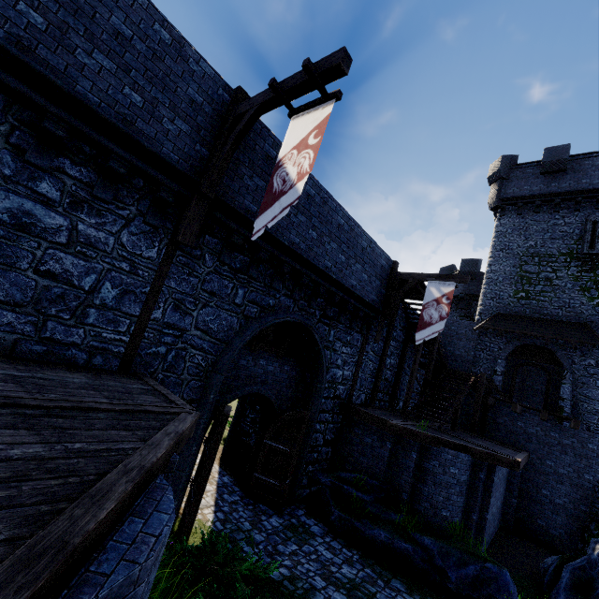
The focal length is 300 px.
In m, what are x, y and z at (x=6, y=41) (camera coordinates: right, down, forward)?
(-4.29, -3.77, 4.38)

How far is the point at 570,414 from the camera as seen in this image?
16219 millimetres

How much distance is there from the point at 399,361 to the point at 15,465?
55.4ft

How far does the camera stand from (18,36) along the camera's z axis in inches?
175

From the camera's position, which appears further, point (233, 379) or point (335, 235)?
point (335, 235)

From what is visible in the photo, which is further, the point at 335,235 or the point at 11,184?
the point at 335,235

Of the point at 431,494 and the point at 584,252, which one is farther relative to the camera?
the point at 584,252

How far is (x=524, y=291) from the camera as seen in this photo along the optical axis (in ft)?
63.7

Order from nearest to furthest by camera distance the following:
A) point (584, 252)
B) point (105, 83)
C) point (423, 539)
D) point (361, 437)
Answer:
point (105, 83)
point (423, 539)
point (361, 437)
point (584, 252)

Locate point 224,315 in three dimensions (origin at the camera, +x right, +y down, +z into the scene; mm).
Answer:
(-2077, 452, 8258)

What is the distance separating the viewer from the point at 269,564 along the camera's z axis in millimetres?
4836

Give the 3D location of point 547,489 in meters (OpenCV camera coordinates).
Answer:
(13.12, 10.05, 15.88)

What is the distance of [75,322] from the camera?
5.76 meters

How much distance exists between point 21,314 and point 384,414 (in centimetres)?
1297

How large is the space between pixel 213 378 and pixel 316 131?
6.35 metres

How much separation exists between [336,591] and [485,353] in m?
17.2

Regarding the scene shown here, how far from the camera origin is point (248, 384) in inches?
410

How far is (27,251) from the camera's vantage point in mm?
5156

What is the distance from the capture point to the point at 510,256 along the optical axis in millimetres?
20562

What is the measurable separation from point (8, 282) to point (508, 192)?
2700cm

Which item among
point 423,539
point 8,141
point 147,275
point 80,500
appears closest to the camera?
point 80,500

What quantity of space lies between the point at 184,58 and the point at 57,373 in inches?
260

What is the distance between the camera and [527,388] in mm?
22359
